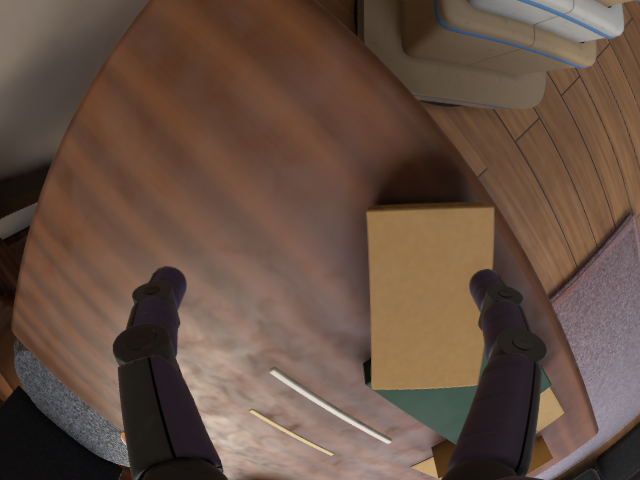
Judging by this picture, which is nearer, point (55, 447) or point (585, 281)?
point (55, 447)

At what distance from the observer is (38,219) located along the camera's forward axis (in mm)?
223

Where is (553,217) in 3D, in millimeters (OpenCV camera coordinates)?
(878, -85, 936)

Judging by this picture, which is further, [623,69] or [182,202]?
[623,69]

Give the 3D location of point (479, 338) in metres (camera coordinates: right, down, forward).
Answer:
(0.107, 0.066, 0.183)

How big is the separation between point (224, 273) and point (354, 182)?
121mm

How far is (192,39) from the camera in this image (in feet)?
0.558

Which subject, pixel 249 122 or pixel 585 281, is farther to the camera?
pixel 585 281

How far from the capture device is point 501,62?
504mm

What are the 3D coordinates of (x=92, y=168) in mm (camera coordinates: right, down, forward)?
(-188, -59, 205)

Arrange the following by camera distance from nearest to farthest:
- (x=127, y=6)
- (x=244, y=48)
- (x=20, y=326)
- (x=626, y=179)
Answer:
(x=244, y=48) → (x=20, y=326) → (x=127, y=6) → (x=626, y=179)

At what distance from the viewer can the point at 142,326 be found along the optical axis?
86 mm

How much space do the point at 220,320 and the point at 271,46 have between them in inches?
8.57

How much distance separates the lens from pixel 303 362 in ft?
0.877

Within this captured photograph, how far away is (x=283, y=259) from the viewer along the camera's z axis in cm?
22.9

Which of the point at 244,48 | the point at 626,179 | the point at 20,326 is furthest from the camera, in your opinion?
the point at 626,179

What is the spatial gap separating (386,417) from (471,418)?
284mm

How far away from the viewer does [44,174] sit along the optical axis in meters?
0.614

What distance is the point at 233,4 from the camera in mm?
161

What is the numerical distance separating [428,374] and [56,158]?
1.165 feet

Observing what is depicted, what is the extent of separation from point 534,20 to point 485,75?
0.314 metres

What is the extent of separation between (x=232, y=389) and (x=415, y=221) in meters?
0.246

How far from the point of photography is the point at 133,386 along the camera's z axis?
0.062 meters
